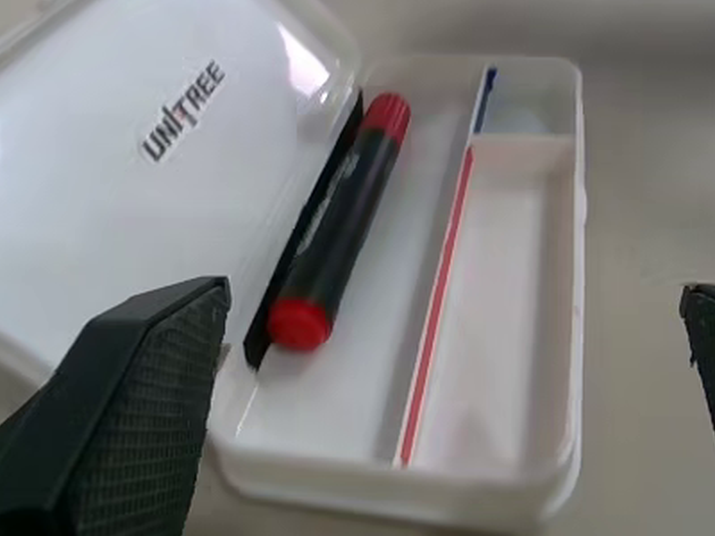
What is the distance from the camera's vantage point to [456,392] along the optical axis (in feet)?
0.60

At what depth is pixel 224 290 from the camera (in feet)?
0.35

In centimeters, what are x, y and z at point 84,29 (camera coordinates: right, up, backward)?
(-7.4, 6.5, -19.6)

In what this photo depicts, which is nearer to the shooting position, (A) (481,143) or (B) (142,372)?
(B) (142,372)

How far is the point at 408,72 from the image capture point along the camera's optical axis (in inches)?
11.64

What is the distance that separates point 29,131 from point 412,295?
0.360 feet

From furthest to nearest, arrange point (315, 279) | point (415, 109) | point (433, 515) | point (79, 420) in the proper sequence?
point (415, 109)
point (315, 279)
point (433, 515)
point (79, 420)

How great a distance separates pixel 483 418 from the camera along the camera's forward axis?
0.573 feet

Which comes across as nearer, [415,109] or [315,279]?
[315,279]

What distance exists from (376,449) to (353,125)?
0.449ft

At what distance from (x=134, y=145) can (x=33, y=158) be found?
0.03 meters

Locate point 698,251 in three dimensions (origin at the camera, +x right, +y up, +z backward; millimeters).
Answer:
(104, 5, -207)

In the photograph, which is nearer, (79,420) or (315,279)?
(79,420)

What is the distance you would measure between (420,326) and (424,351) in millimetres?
22

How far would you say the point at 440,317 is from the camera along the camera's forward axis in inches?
7.82

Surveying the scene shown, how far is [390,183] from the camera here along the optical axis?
0.818 feet

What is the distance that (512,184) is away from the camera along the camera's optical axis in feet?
0.78

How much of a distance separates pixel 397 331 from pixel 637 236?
8.1 cm

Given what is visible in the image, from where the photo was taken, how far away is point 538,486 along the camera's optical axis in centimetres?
14.5

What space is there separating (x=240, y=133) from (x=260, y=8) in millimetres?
60

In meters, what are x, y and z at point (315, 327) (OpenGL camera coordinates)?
(-0.011, -0.016, -0.193)

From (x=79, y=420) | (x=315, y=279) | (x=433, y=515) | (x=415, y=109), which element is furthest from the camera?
(x=415, y=109)

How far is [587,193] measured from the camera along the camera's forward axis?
22.9 cm
